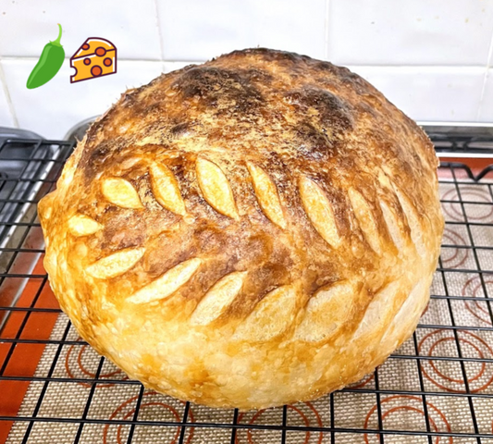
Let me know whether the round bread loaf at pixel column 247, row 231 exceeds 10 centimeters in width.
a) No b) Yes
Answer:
b
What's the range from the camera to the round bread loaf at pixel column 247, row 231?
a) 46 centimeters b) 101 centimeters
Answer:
a
